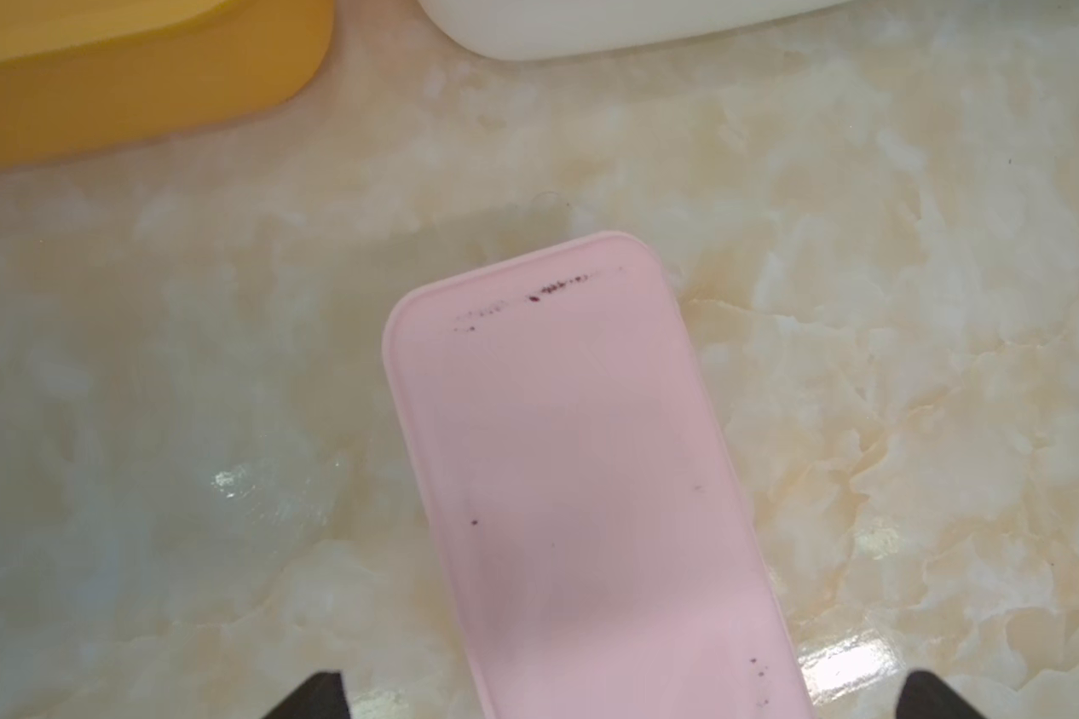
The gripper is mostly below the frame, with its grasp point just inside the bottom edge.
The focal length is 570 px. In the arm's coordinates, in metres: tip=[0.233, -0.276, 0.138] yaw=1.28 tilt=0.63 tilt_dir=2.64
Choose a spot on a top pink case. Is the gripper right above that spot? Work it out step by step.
Top pink case: pixel (595, 523)
Going straight down, the gripper lands at: (591, 613)
Offset right in the image ≈ 0.002 m
Offset up in the image ≈ 0.022 m
Image right, in the arm's axes = (cos(yaw), sin(yaw)) = (cos(1.28), sin(1.28)) = (0.287, 0.958)
Image up, in the arm's axes = (-sin(yaw), cos(yaw)) = (-0.958, 0.287)
Move = offset right × image right + offset up × image up = 0.002 × (0.287, 0.958) + 0.022 × (-0.958, 0.287) = (-0.021, 0.008) m
Goal = tip + move = (0.233, -0.276) + (-0.021, 0.008) = (0.212, -0.268) m
Distance to move = √((-0.021)² + 0.008²) = 0.022 m
Lined up (within 0.02 m)? 0.022 ≥ 0.02, so no
